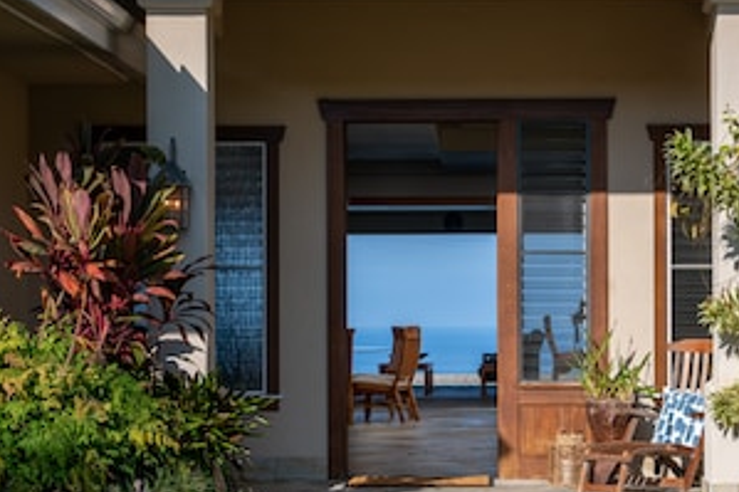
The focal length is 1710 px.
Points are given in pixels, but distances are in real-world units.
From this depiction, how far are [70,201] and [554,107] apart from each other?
4155 millimetres

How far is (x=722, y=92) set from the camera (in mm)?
9648

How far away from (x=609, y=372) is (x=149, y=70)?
12.6 ft

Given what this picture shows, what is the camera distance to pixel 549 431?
11.8m

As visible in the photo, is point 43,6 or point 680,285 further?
point 680,285

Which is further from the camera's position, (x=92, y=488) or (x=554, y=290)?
(x=554, y=290)

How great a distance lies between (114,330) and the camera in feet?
30.0

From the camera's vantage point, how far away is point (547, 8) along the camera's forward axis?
11.9 m

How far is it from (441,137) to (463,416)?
4144 millimetres

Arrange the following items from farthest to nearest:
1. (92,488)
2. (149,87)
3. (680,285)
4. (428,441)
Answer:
(428,441) → (680,285) → (149,87) → (92,488)

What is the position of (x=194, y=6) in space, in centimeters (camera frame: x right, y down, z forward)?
(-100, -137, 989)

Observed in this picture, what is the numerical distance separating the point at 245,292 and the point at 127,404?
349 cm

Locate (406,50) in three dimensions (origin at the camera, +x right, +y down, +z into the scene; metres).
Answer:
(0.26, -1.37, 12.04)

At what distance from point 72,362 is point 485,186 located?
12.6 m

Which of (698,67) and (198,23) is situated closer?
(198,23)

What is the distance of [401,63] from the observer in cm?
1204

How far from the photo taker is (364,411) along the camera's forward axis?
1953 centimetres

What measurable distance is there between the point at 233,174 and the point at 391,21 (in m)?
1.55

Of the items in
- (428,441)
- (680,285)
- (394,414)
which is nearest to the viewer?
(680,285)

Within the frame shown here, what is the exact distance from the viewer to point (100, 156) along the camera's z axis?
405 inches

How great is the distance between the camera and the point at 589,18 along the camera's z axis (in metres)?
11.9

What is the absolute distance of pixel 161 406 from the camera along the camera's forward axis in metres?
8.76

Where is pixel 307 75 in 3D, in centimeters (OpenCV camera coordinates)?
(-43, -120, 1207)
